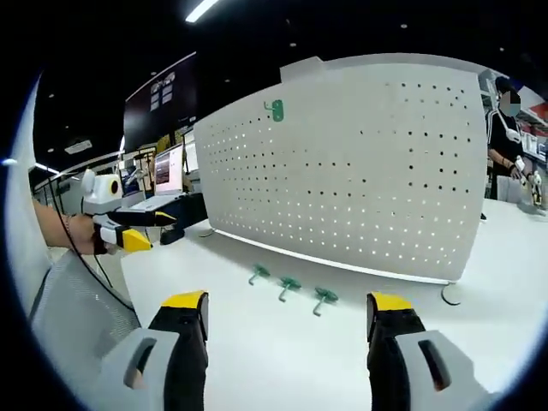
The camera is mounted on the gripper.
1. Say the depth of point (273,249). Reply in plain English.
The estimated depth of point (273,249) from the camera is 44.7 centimeters.
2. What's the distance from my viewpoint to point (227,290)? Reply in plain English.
From the look of it, point (227,290) is 31.2 centimeters from the camera.
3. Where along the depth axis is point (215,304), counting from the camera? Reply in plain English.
Point (215,304) has a depth from the camera of 27.5 centimeters.
